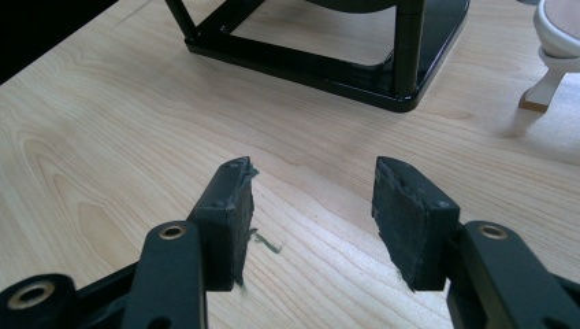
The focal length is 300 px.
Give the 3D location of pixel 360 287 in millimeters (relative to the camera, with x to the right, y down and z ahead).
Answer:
(40, 69, 168)

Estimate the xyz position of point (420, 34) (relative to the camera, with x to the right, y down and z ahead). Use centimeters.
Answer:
(8.1, -8.0, 18.3)

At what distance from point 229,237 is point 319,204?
0.14 m

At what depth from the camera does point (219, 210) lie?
0.229ft

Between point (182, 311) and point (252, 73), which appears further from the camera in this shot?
point (252, 73)

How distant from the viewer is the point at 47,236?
9.69 inches

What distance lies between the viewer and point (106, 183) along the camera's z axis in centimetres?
26.4

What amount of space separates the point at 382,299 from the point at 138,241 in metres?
0.17

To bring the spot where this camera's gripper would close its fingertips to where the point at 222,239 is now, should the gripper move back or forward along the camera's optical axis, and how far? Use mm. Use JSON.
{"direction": "back", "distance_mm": 41}

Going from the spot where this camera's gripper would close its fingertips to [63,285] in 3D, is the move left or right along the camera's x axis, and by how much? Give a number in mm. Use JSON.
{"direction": "left", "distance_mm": 50}

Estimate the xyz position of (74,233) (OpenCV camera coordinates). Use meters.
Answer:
(-0.175, 0.057, 0.241)

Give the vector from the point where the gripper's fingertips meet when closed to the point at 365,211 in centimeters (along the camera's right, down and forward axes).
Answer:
(4.0, 2.4, 7.9)

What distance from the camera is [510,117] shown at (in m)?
0.20

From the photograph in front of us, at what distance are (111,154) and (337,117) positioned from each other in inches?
8.46

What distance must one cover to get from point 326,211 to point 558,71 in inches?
6.37

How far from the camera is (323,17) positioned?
32.1 centimetres

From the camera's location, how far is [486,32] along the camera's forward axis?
251mm

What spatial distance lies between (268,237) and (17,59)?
1.807 ft

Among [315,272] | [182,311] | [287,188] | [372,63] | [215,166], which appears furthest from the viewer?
[372,63]

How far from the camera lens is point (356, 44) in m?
0.28

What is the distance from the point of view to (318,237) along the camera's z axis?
189 mm

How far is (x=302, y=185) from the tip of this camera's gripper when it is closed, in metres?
0.10

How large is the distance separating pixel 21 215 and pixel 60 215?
4.7 centimetres

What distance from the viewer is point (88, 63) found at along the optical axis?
39.6 cm

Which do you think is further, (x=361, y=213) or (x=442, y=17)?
(x=442, y=17)

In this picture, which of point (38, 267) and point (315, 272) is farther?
point (38, 267)

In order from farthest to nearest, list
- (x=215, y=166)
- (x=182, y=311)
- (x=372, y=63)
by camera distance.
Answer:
1. (x=372, y=63)
2. (x=215, y=166)
3. (x=182, y=311)
